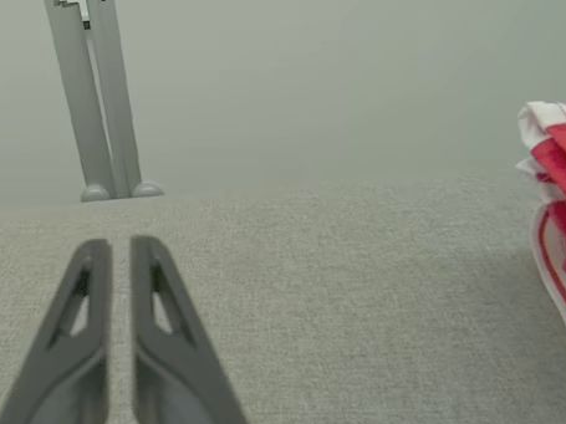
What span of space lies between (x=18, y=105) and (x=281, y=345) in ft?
1.808

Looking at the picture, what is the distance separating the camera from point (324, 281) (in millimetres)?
342

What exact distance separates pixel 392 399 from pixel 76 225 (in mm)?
241

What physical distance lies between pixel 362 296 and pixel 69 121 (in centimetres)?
51.4

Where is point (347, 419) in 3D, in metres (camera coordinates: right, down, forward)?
(0.024, 0.082, 0.262)

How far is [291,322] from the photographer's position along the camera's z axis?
311 millimetres

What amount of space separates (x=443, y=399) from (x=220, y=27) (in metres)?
0.513

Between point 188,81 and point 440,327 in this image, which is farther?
point 188,81

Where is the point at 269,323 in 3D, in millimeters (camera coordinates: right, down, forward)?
(-7, 54, 310)

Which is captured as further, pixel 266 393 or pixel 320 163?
pixel 320 163

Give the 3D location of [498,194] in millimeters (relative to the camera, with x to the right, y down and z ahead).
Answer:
(127, -11, 430)

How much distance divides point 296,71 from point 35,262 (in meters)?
0.436

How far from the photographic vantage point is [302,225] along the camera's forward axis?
401 mm

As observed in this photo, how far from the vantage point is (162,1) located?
26.09 inches

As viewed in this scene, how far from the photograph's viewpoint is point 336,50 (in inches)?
27.98

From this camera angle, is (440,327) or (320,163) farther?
(320,163)

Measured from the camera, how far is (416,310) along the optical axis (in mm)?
322

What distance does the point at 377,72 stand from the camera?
72.9 centimetres

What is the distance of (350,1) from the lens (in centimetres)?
68.7

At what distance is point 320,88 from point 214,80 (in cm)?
11.8

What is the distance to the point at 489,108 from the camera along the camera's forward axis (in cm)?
76.2
